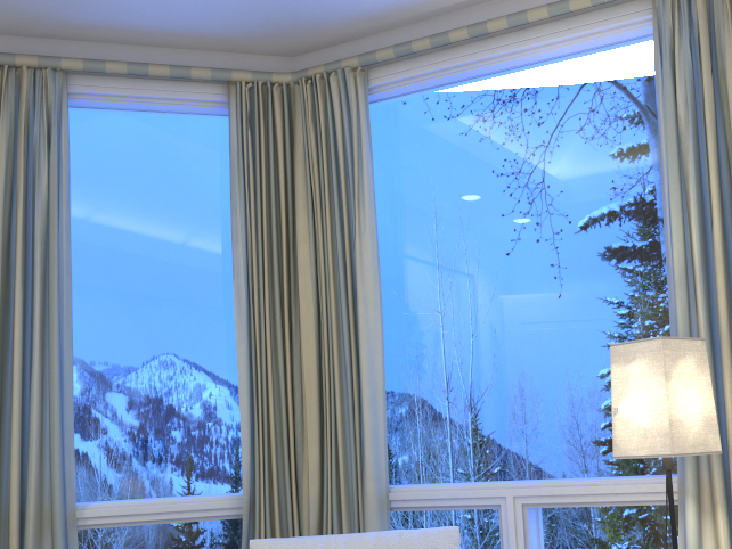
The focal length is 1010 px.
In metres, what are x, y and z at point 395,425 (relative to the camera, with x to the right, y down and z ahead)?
(0.11, 0.55, 3.65)

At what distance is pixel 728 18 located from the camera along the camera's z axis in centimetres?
304

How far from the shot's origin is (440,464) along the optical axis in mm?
3537

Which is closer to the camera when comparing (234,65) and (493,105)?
(493,105)

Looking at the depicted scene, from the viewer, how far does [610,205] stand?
3.33m

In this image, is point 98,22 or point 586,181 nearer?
point 586,181

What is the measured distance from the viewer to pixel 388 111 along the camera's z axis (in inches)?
151

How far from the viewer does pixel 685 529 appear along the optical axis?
9.55 feet

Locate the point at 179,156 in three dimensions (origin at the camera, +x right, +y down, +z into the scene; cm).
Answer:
(-71, -45, 391)

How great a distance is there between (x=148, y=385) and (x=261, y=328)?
45cm

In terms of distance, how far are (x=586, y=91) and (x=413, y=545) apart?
1620mm

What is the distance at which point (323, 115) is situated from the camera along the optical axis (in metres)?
3.82

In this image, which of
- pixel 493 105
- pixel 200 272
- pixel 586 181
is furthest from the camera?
pixel 200 272

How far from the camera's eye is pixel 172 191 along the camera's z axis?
3.88 metres

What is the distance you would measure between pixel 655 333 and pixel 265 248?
146 centimetres

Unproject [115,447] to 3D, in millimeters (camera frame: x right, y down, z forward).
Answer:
(-889, 616, 3659)

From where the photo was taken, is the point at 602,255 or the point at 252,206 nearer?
the point at 602,255

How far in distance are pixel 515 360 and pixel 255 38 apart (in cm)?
155

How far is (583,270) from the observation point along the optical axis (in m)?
3.35

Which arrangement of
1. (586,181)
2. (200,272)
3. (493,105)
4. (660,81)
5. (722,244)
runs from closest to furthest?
1. (722,244)
2. (660,81)
3. (586,181)
4. (493,105)
5. (200,272)

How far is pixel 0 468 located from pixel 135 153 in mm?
1234

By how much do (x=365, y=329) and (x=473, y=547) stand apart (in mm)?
843

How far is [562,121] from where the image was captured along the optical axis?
11.4 ft
